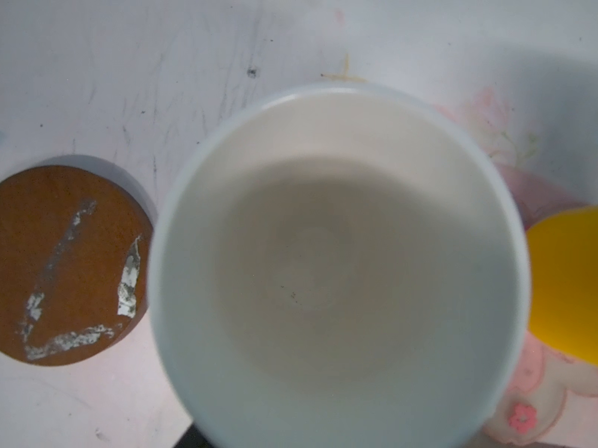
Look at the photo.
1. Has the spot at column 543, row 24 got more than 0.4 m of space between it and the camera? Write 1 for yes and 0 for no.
0
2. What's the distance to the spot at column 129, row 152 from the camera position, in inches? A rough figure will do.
The depth is 7 in.
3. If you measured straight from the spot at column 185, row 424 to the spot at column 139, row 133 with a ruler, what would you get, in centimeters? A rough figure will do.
Around 17 cm.
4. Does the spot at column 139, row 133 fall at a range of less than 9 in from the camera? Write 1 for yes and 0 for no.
1
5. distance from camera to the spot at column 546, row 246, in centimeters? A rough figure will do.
That's 13 cm.
